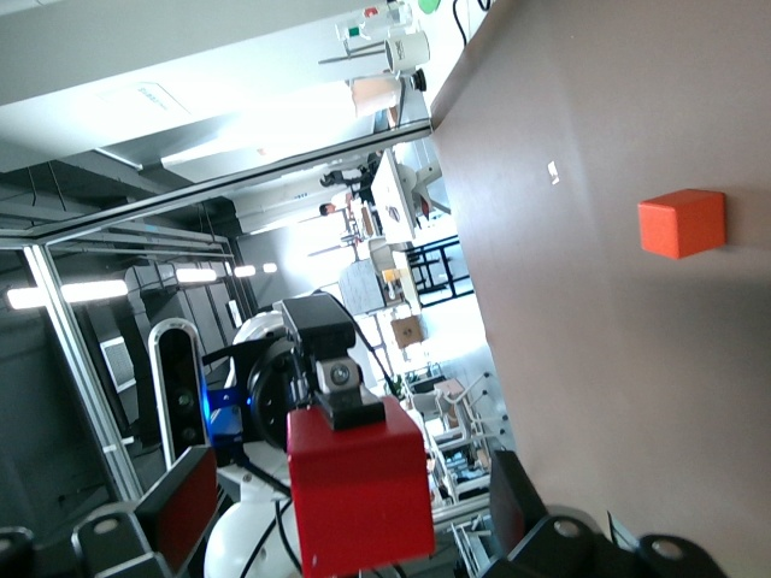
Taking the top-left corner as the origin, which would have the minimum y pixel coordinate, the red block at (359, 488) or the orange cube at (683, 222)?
the orange cube

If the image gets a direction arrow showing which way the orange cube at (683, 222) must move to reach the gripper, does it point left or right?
left

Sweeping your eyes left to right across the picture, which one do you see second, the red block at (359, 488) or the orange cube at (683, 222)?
the orange cube

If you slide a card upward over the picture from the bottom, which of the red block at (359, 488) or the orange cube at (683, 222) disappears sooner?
the red block

